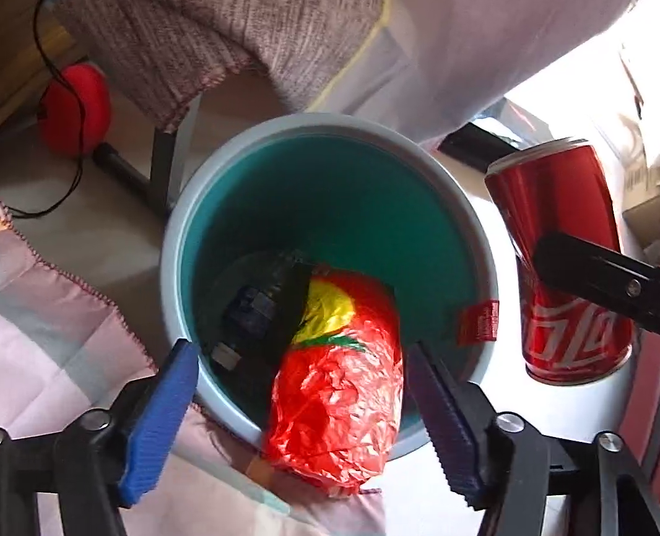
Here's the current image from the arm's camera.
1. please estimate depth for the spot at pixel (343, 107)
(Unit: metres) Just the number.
0.382
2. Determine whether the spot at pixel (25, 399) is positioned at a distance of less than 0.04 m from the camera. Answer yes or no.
no
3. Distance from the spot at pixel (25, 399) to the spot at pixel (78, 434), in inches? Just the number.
2.2
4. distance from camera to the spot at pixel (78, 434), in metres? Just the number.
0.063
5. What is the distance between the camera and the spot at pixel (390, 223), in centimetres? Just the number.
33.9
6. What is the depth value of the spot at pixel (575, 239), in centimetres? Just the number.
11.2
